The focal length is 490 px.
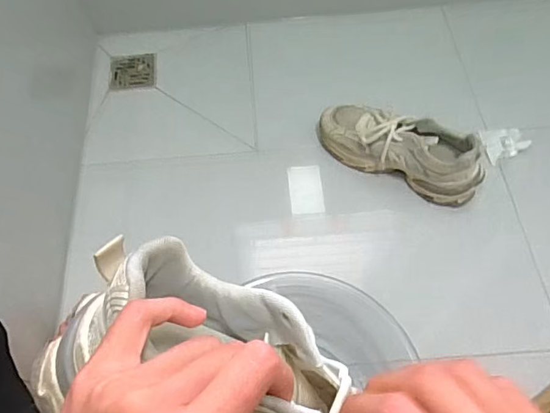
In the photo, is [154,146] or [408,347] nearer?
[408,347]

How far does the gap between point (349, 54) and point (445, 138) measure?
0.39 m

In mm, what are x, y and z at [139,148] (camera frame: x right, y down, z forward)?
(-259, -111, 916)

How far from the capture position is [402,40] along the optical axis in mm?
1094

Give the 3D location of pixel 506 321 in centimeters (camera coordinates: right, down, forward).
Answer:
(38.4, 19.0, 83.6)

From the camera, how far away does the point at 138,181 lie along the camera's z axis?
88.5 cm

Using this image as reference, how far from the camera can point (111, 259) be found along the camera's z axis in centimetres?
26.7

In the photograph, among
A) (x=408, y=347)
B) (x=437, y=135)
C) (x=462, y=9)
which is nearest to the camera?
(x=408, y=347)

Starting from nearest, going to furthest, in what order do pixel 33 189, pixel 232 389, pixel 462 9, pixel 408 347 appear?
pixel 232 389 < pixel 408 347 < pixel 33 189 < pixel 462 9

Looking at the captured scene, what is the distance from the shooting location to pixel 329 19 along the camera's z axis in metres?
1.15

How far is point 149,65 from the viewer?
1091mm

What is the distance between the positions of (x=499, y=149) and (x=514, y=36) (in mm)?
445

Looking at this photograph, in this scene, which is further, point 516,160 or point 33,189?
point 516,160

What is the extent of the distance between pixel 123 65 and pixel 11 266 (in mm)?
560

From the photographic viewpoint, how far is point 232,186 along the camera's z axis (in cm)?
91.5

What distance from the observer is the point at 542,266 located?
3.920 feet

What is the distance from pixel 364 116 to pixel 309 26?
370 millimetres

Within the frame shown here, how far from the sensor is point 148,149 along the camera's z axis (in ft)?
3.01

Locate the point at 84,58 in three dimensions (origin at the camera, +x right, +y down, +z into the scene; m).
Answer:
(-0.427, -0.330, 1.068)

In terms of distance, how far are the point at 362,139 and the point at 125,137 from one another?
44.5cm

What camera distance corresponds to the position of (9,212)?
69.9 cm

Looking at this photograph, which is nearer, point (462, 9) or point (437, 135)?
point (437, 135)

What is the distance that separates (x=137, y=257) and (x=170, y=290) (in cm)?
4.6
